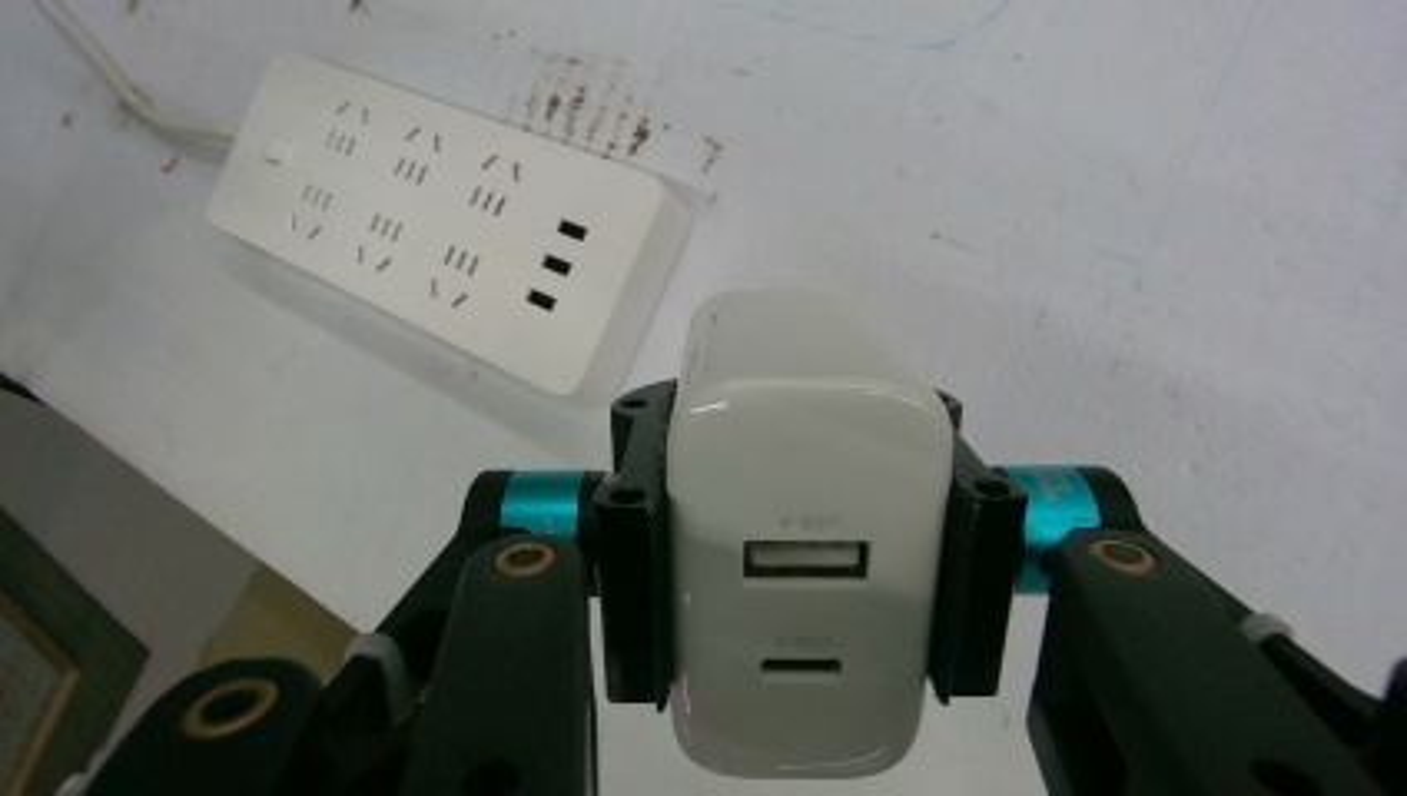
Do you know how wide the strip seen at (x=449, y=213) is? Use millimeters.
89
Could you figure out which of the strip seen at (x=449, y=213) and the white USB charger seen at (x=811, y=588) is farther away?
strip
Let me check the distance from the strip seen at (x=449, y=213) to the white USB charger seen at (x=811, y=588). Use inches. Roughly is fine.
10
